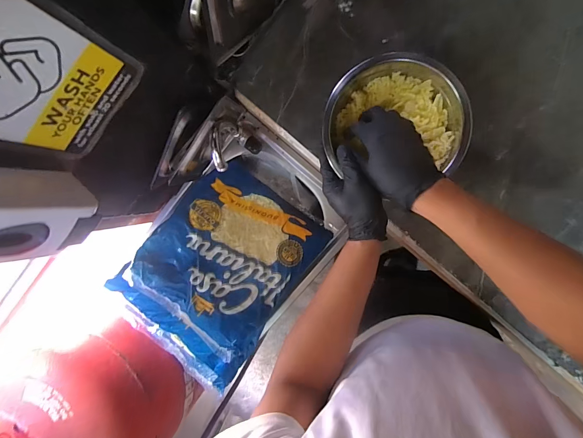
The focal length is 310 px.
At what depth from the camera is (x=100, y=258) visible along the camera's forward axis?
1.019m

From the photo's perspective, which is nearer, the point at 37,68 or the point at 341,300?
the point at 37,68

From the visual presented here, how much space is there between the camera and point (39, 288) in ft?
2.645

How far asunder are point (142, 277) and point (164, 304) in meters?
0.066

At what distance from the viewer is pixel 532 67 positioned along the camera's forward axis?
49.1 cm

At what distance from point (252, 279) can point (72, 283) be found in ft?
2.121

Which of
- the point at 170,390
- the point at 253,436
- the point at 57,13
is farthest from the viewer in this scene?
the point at 170,390

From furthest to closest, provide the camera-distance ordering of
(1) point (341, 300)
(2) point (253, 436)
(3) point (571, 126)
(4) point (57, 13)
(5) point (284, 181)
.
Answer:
(5) point (284, 181), (3) point (571, 126), (1) point (341, 300), (2) point (253, 436), (4) point (57, 13)

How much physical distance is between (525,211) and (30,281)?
106.9cm

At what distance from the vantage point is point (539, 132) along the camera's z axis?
0.498 m

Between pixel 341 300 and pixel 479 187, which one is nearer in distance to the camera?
pixel 341 300

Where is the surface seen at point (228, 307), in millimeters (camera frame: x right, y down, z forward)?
(-120, 168, 593)

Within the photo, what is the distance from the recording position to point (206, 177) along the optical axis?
655mm

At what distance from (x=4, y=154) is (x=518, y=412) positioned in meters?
0.521

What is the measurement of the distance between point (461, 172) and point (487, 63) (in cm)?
17.5

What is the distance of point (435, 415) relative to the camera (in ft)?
0.867

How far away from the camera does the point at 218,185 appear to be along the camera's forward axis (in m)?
0.656

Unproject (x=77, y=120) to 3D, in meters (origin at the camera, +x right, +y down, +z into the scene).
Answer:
(-0.238, -0.109, 0.346)

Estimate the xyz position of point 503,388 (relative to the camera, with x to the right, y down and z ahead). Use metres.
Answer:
(0.204, 0.163, 0.302)

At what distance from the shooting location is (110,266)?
1060 millimetres

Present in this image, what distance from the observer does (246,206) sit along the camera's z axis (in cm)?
64.9

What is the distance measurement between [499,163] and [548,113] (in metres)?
0.100

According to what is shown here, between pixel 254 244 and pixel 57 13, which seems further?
pixel 254 244
